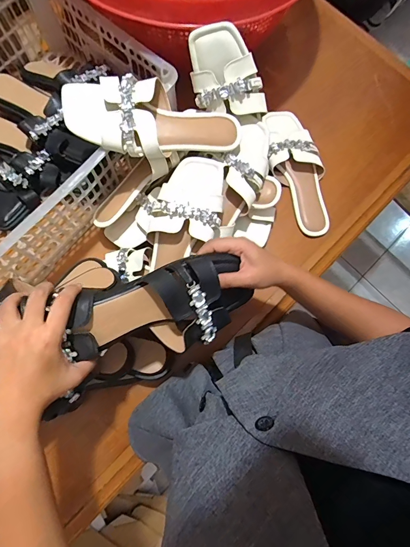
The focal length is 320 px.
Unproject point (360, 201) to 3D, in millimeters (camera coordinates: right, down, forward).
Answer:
(287, -133, 591)

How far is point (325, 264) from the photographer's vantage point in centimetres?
56.7

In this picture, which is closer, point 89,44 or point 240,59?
point 240,59

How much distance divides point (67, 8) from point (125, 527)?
1.314m

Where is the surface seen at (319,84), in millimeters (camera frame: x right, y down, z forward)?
(231, -382, 650)

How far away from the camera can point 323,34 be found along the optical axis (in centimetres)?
66.5

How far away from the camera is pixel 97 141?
1.380 feet

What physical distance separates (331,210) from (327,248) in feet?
0.261

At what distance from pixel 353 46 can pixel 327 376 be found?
0.704 meters

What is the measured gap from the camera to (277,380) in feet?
0.971

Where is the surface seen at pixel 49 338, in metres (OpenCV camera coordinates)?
(-0.145, 0.061, 0.299)

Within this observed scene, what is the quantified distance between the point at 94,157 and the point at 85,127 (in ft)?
0.125

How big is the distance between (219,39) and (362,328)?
43.1cm

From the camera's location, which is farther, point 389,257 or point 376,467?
point 389,257

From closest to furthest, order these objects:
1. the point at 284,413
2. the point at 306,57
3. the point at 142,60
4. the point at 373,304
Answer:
the point at 284,413
the point at 373,304
the point at 142,60
the point at 306,57

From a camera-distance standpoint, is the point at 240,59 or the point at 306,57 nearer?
the point at 240,59

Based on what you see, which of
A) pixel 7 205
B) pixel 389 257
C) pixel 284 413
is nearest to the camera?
pixel 284 413

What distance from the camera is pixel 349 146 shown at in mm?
620

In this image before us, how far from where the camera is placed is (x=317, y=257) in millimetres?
567

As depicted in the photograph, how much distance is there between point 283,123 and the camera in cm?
59.2

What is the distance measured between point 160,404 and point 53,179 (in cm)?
39.0

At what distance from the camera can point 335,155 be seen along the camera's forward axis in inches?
24.25

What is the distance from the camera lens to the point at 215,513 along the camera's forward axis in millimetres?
215
